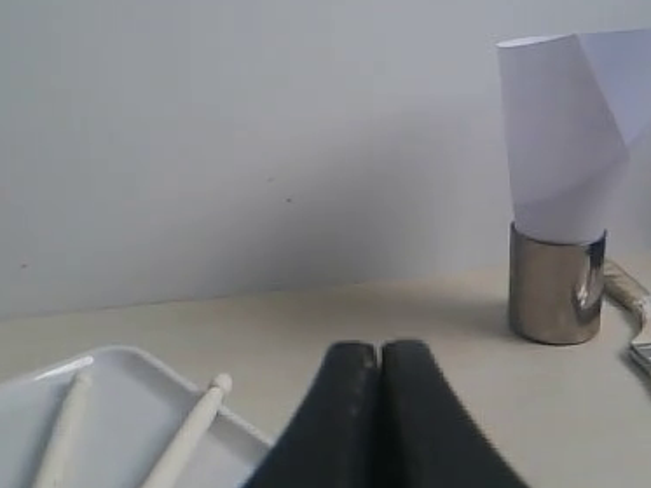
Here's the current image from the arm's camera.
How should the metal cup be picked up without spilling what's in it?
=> Grip it firmly around its sides and keep it upright so the rolled paper doesn't tip out.
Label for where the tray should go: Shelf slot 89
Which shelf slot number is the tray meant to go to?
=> Slot 89
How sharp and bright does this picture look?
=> Slightly blurry, with dim, soft lighting.
Q: distance between the spot at pixel (440, 101) and the metal cup near (557, 281)? In centimetres, please. Digits only.
=> 17.2
If I'm looking through this camera, how far away is the metal cup near (557, 281)? In centimetres, please. Digits only.
=> 60.6
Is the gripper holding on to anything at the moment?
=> No, its dark fingers are not holding anything.
